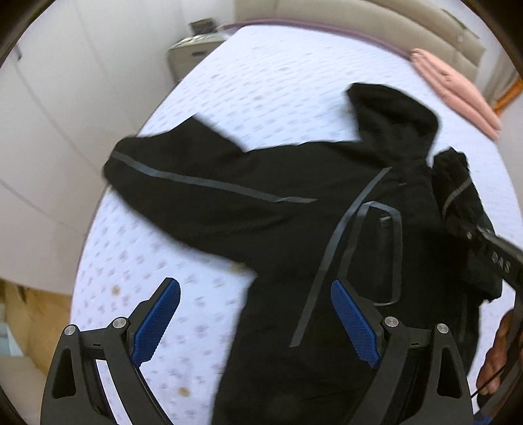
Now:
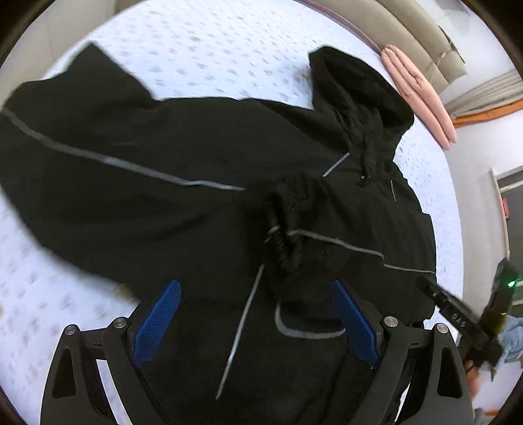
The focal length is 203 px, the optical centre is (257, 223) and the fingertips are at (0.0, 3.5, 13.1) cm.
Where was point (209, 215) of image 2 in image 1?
[292, 217]
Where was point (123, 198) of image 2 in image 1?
[238, 209]
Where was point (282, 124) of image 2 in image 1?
[334, 156]
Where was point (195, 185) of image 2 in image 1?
[281, 201]
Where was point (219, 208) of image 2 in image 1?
[299, 212]
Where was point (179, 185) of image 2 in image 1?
[271, 202]
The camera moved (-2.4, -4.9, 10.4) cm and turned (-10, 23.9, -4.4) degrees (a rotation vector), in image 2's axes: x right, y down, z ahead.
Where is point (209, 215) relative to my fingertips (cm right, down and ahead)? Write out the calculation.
In image 1: (292, 217)
Lens distortion: small
Without the rotation = (292, 217) rotated by (10, -23.9, 4.4) degrees = (207, 180)
Disparity in y = 180 - 215 = -35 px
Pixels from centre = 180 - 223 = -43 px
Depth = (focal length * move down - pixels from centre * move ahead) / disparity = (203 * (-4.9) - (-43) * 10.4) / (-35) = (-994.7 - (-447.2)) / (-35) = -547.5 / (-35) = 15.6 cm
Right of the camera = (x - centre x) * depth / focal length = (209 - 257) * 15.6 / 203 = -3.7 cm
Down from the camera = (y - centre y) * depth / focal length = (215 - 223) * 15.6 / 203 = -0.6 cm
Offset = (right, down, depth) - fingertips = (-3.7, -0.6, 15.6) - (0.0, 3.5, 13.1) = (-3.7, -4.1, 2.5) cm
If I closed now, would that point be between the fingertips? no
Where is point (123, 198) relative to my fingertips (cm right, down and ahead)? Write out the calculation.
In image 1: (238, 209)
Lens distortion: too large to triangulate
Depth ≈ 11.9 cm
Right of the camera ≈ -9.4 cm
Down from the camera ≈ -1.8 cm
Offset = (right, down, depth) - fingertips = (-9.4, -1.8, 11.9) - (0.0, 3.5, 13.1) = (-9.4, -5.3, -1.2) cm
If I closed now, would that point be between the fingertips? no
